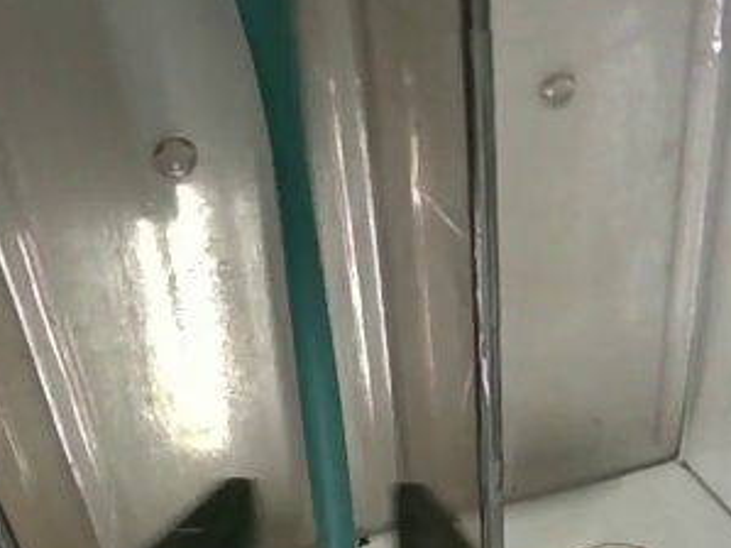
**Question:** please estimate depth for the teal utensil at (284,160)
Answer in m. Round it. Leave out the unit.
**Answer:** 0.18

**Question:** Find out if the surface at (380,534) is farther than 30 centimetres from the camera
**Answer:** No

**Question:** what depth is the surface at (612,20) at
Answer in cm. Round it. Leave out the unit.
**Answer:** 20

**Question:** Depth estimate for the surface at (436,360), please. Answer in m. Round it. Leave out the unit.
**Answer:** 0.22

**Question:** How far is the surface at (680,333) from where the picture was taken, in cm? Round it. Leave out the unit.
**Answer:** 24

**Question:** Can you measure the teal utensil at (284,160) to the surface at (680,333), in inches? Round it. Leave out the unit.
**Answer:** 4

